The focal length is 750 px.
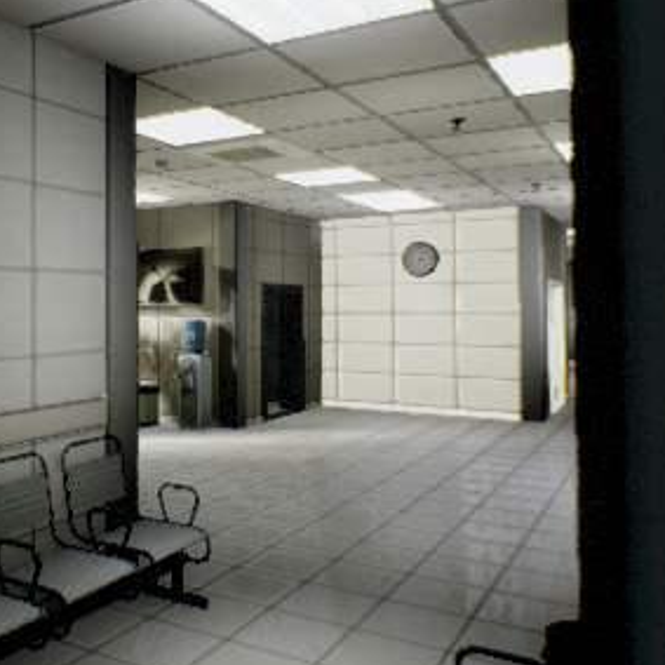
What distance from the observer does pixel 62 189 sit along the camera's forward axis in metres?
4.15

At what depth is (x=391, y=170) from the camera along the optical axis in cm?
875

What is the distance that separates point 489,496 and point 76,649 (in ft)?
15.0

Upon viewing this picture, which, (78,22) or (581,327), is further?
(78,22)

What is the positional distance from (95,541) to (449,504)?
394 centimetres

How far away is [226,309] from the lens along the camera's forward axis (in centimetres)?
1078

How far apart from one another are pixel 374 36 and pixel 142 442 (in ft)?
21.6

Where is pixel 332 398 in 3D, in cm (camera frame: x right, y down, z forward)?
(-12, 111, 1362)

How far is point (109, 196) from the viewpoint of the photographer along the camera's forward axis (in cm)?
452

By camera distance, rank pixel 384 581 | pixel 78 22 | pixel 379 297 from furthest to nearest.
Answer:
pixel 379 297 > pixel 384 581 > pixel 78 22

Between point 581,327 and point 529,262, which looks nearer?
point 581,327

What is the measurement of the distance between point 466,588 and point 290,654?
1505 mm

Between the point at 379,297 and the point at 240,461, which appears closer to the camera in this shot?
the point at 240,461

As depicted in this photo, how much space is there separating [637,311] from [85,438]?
4.44 metres

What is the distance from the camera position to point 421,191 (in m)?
10.5

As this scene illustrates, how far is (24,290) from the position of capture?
3.89 metres

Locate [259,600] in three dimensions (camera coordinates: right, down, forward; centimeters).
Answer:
(-47, 158, 459)

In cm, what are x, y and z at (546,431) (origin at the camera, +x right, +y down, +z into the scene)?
(282, 133, 1152)

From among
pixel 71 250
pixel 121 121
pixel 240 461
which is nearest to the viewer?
pixel 71 250

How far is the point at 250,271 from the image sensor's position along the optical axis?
11.1 metres

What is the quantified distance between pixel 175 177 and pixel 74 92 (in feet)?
14.6

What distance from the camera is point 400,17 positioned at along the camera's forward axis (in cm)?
412

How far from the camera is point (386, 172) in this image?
889 centimetres
